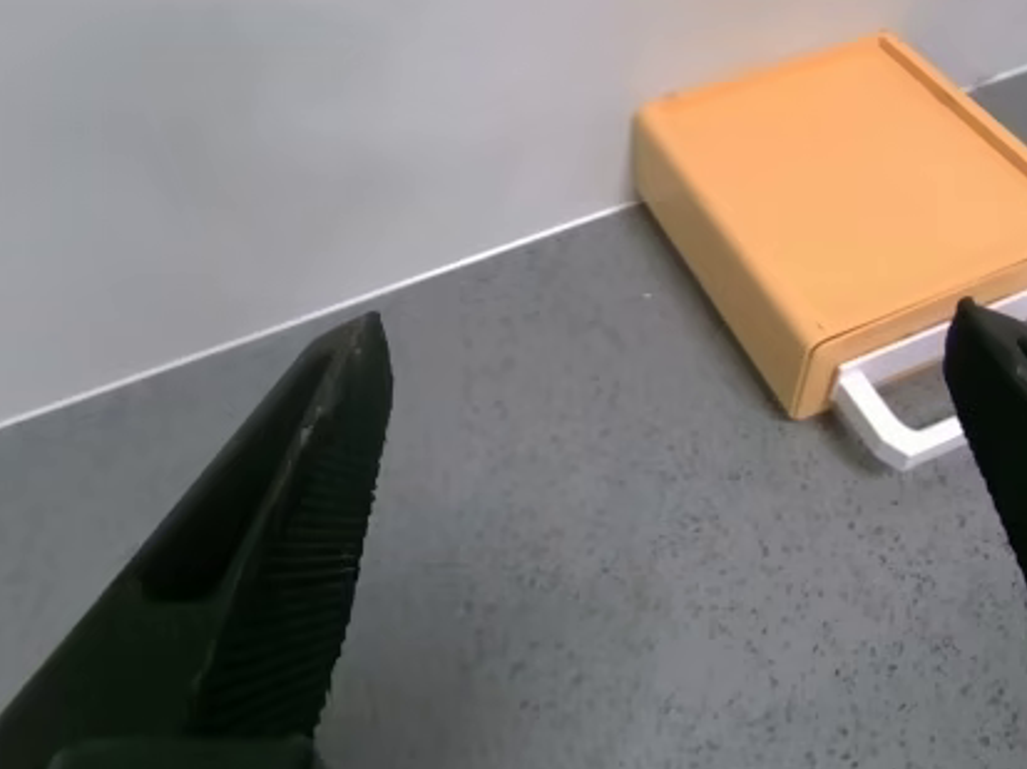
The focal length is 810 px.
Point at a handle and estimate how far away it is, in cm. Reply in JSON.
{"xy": [903, 446], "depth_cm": 40.1}
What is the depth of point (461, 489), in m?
0.45
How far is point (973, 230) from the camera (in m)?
0.44
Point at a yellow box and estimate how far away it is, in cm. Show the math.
Location: (854, 205)
Edge pixels: (697, 274), (1006, 131)
Span in the image = sqrt((1006 - 697)**2 + (274 - 131)**2) = 340 px
Real span ~ 20.5 cm
Distance from the camera = focal length * real span / span in the image = 810 * 20.5 / 340 = 48.8 cm
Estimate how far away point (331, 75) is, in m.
0.42
